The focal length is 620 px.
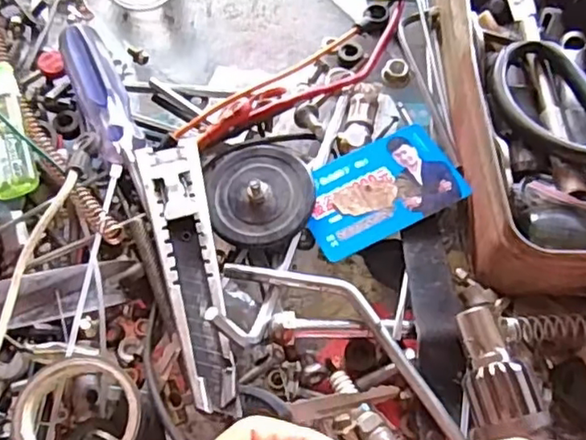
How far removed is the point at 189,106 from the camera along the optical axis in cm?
37.2

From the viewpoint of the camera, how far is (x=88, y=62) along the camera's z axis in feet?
1.160

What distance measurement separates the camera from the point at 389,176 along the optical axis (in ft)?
1.091

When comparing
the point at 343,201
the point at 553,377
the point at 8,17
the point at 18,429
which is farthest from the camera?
the point at 8,17

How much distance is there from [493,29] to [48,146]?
0.860ft

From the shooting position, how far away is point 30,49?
1.292 ft

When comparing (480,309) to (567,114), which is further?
(567,114)

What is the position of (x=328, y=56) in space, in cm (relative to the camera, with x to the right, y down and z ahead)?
(2.2, -10.2, 38.7)

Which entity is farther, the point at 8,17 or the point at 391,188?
the point at 8,17

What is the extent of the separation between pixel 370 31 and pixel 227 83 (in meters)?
0.098

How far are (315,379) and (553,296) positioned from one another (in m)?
0.125

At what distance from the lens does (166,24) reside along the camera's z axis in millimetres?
411

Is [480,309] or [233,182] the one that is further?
[233,182]

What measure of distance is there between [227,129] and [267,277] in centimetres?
9.2

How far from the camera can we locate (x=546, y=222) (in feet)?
0.944

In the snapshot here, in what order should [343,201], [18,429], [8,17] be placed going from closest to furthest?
[18,429] → [343,201] → [8,17]

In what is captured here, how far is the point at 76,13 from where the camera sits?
0.409m

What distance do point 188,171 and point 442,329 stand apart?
15.1 cm

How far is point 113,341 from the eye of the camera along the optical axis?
0.307 metres

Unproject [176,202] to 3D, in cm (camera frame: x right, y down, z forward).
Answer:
(-5.8, -0.9, 31.0)

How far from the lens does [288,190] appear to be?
0.321 m

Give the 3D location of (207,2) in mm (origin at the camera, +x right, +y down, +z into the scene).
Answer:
(-58, -147, 419)

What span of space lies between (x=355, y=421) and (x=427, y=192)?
0.124 metres
